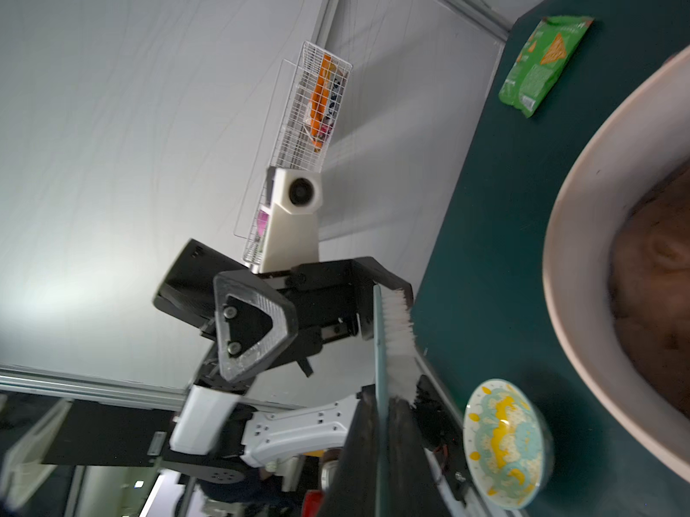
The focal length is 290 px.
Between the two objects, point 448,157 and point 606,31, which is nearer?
point 606,31

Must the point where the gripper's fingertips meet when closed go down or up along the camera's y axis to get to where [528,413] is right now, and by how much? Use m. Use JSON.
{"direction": "down", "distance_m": 0.124}

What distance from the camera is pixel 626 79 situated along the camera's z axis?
0.328m

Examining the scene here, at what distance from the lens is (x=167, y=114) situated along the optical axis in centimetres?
67.0

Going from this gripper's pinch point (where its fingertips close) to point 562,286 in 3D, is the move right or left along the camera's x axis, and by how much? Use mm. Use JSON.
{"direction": "right", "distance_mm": 141}

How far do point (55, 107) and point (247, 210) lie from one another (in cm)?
41.1

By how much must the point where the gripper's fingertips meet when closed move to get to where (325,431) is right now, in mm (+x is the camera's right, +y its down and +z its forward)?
(-35, 180, 325)

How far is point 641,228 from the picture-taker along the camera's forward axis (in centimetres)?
17.7

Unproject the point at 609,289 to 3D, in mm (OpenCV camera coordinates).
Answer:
(192, 21, 193)

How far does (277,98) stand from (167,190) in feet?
1.056

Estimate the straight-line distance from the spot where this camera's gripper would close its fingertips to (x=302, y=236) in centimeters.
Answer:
15.9

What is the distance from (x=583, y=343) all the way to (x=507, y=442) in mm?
258

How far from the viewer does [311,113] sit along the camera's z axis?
53.2cm

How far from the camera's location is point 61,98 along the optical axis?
2.143 feet

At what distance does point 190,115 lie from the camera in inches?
26.47

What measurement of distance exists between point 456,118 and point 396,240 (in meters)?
0.313

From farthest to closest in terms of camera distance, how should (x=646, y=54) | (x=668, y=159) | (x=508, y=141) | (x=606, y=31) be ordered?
(x=508, y=141) → (x=606, y=31) → (x=646, y=54) → (x=668, y=159)

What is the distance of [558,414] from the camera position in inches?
12.15

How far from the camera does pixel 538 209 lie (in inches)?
16.03

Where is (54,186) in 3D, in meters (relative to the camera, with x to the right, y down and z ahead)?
(-0.627, -0.147, 0.696)

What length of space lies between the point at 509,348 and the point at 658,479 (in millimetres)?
187

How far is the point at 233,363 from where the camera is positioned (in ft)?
0.603

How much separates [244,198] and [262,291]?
0.602 metres

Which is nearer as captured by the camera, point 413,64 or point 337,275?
point 337,275

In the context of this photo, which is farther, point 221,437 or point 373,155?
point 373,155

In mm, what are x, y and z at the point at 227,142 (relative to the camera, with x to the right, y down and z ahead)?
(-264, -247, 689)

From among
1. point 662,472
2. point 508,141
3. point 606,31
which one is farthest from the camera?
point 508,141
